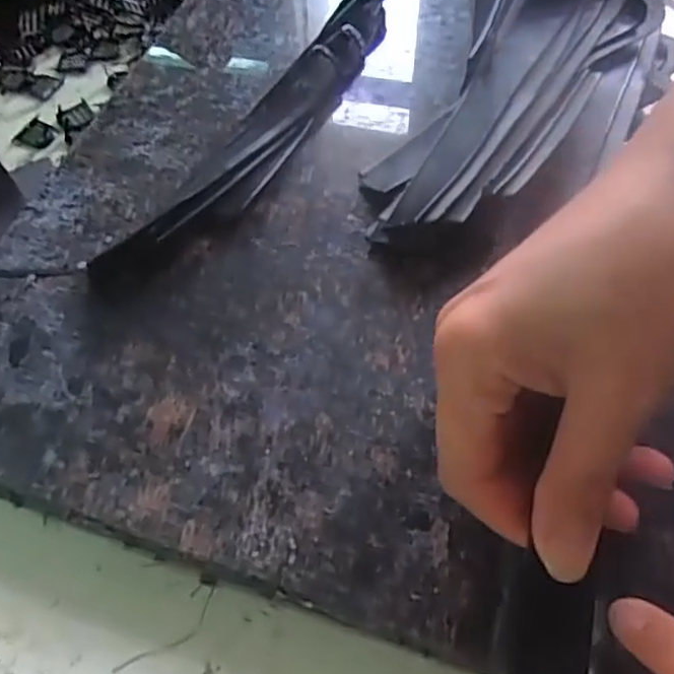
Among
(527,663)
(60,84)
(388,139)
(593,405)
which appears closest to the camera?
(593,405)

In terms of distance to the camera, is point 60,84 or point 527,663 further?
point 60,84

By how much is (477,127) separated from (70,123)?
0.241 metres

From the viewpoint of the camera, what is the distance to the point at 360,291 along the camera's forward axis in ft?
1.022

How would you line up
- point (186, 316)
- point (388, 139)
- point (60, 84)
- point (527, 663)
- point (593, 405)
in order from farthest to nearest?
point (60, 84) > point (388, 139) > point (186, 316) > point (527, 663) > point (593, 405)

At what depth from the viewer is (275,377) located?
0.951ft

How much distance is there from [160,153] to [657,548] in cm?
29.0

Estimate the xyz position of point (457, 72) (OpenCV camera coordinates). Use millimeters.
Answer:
(69, -151, 389)

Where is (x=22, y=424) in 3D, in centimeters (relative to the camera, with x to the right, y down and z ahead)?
(-12.7, 3.5, 27.8)

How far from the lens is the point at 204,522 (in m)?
0.258

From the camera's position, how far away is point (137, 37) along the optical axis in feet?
1.451

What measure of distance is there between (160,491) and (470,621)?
121 millimetres

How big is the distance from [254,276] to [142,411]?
0.261 ft

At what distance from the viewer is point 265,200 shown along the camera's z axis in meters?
0.337

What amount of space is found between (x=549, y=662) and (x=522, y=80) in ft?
0.838

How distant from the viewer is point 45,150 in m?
0.394

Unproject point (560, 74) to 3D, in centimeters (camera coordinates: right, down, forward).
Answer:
(11.2, -13.1, 34.2)

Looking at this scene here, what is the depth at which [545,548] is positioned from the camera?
216 mm

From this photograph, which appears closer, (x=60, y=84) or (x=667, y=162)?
(x=667, y=162)

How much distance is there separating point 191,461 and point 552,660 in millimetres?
146

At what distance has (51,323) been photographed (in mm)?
304

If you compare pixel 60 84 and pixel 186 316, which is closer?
pixel 186 316

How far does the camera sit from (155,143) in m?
0.361
